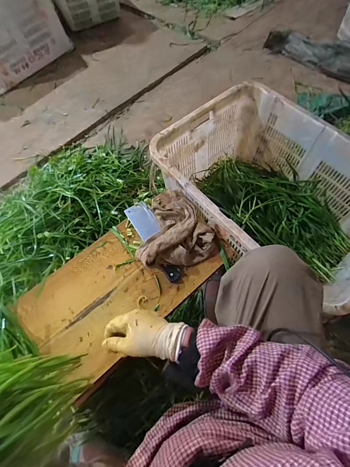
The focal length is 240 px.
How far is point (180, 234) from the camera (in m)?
0.68
